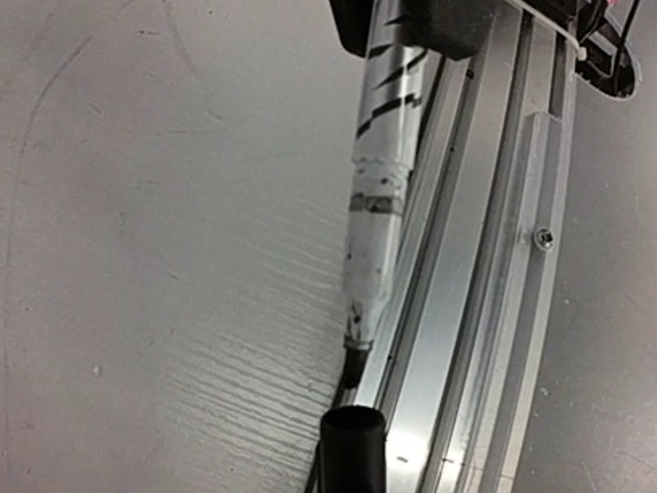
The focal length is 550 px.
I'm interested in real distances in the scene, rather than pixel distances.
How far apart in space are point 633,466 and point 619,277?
11.0cm

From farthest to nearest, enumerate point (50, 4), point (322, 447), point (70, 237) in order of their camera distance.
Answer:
point (50, 4) > point (70, 237) > point (322, 447)

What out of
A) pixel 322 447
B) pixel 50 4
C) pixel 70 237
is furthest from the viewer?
pixel 50 4

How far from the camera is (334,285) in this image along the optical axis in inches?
9.38

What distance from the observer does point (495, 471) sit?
0.733 ft

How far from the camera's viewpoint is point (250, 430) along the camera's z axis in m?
0.207

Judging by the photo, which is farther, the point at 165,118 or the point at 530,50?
the point at 530,50

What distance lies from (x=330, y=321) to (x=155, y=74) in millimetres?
137

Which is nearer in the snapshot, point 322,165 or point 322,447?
point 322,447

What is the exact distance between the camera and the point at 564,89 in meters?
0.318

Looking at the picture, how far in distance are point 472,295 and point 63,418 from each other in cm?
18.4

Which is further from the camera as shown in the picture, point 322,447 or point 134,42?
point 134,42

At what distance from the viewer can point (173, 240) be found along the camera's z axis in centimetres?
21.9

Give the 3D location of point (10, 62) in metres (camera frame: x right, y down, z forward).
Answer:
(-0.146, -0.083, 0.212)

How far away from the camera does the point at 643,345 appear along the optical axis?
0.924 ft

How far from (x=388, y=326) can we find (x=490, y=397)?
58 mm

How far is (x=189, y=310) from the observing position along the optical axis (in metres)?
0.213

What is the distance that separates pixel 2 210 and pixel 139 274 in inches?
2.51

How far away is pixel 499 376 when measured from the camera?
0.239 metres

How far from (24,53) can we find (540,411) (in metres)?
0.295

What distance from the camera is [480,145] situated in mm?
280

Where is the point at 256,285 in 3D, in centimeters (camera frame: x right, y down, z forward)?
(-3.0, 1.6, 22.6)

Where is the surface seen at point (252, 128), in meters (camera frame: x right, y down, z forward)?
(-0.035, -0.054, 0.246)
